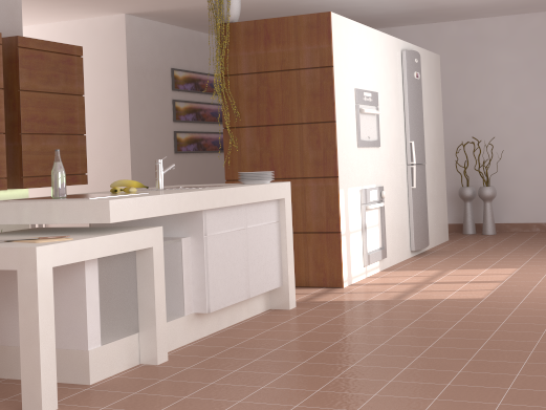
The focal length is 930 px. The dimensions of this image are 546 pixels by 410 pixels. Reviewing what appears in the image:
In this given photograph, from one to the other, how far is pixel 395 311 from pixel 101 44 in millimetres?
5049

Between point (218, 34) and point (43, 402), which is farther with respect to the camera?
point (218, 34)

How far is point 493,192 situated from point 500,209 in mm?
462

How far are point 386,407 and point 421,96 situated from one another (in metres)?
5.81

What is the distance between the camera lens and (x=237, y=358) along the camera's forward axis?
14.8ft

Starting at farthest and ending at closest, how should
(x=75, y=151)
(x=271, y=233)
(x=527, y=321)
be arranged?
(x=75, y=151) > (x=271, y=233) > (x=527, y=321)

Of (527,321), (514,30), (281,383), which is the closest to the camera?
(281,383)

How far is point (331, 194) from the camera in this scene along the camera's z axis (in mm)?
6771

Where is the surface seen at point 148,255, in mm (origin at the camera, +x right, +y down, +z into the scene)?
(-591, 237, 4399)

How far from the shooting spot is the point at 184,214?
16.3ft

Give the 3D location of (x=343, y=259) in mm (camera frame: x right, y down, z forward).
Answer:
(504, 390, 6810)

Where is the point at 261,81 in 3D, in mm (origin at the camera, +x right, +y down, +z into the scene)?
(-86, -927, 6926)

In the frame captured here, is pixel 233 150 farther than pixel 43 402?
Yes

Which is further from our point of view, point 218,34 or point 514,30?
point 514,30

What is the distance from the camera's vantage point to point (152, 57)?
32.2ft

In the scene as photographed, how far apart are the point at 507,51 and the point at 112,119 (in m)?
4.66

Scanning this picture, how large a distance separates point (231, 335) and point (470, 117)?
6.68 metres

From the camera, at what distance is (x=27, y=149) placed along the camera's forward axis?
721cm

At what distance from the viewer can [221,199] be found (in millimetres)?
5008

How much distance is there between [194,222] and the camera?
4.94 meters

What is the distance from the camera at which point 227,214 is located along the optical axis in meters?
5.17

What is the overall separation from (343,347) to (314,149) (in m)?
2.38

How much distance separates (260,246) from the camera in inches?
220
